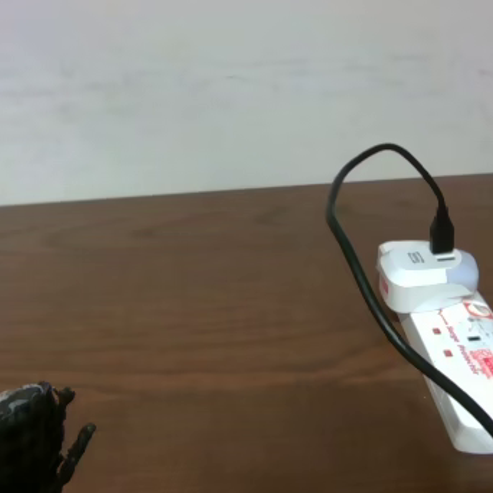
**Which sideways direction, as seen in the image, moves the gripper away from the white adapter seen at <423, 270>?**
left

**Straight-line from the fingertips, is the socket seen at <472, 365> at most 140 millimeters away?**
no

**Image-space vertical direction of the socket seen at <472, 365> relative to the white adapter seen at <423, 270>: up or down?**
down

